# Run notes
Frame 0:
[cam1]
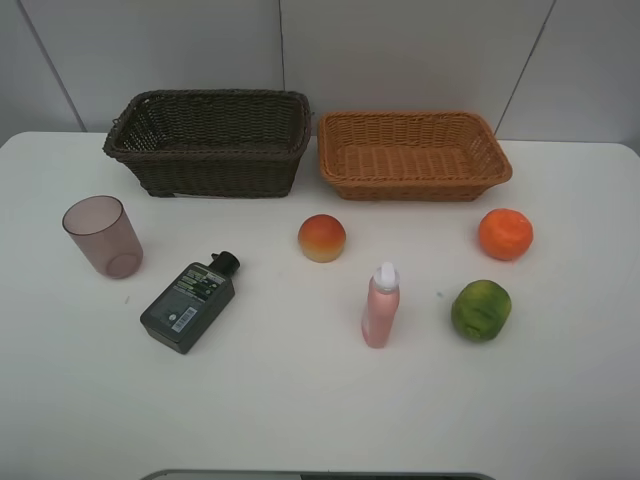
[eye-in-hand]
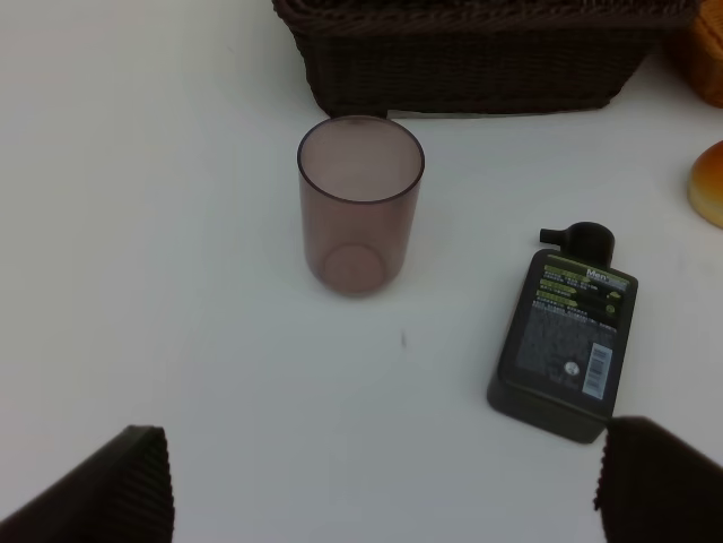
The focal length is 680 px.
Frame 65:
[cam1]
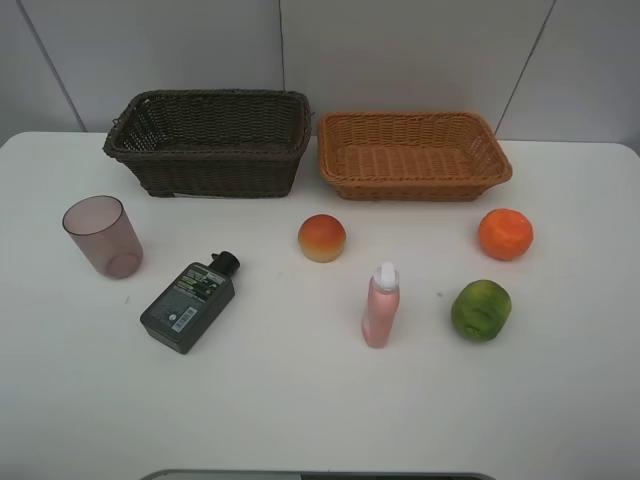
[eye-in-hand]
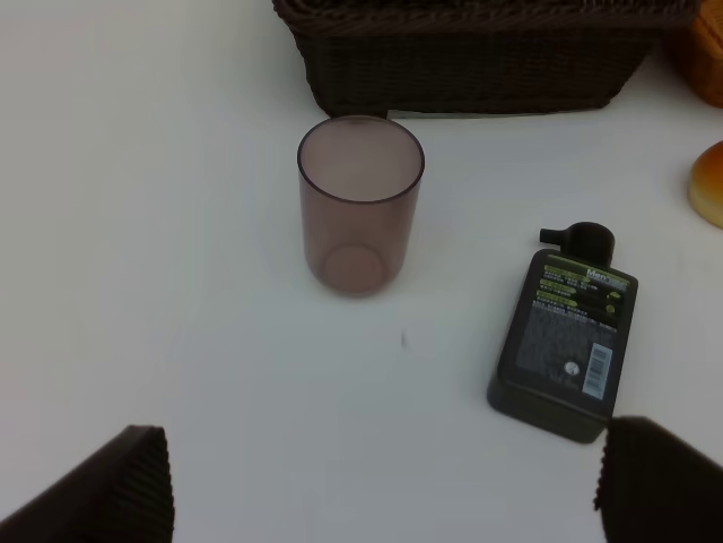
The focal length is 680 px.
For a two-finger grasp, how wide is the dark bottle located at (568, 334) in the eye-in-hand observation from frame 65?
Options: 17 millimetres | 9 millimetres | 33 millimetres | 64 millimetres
64 millimetres
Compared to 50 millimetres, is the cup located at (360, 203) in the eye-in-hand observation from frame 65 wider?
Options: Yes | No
Yes
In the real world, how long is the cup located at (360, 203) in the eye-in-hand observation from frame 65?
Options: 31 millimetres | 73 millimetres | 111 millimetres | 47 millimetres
111 millimetres
